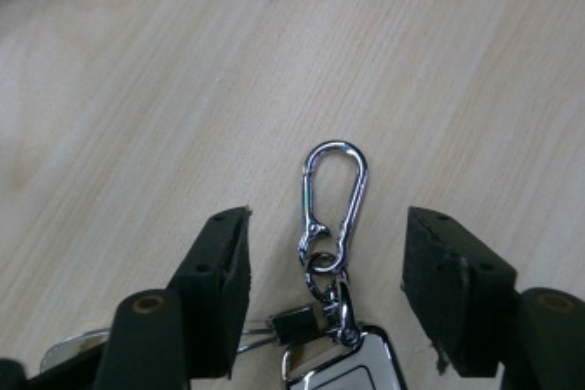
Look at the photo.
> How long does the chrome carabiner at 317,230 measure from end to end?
Physically, the chrome carabiner at 317,230 is about 4.5 centimetres in length.
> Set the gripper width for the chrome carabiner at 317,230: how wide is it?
A gripper closing on the chrome carabiner at 317,230 needs an opening of about 1.9 centimetres.
